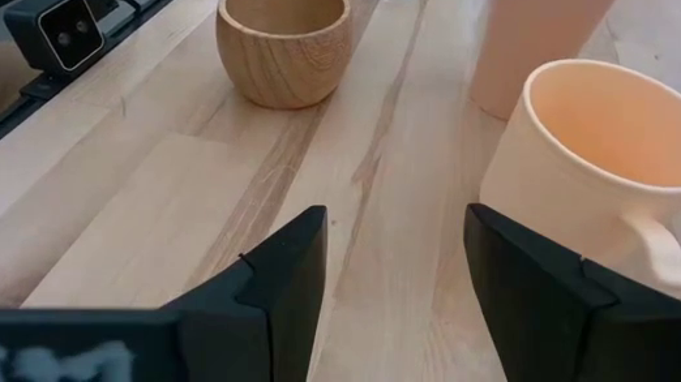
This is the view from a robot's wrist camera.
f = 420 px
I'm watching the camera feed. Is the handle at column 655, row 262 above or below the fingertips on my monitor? below
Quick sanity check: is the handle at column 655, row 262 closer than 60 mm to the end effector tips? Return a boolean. false
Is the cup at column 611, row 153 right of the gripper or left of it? right
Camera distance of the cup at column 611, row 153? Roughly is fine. ~227 mm
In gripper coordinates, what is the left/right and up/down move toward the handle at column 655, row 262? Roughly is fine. right: 98 mm and down: 35 mm
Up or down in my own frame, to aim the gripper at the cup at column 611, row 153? down
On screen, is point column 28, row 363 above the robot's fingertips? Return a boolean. false
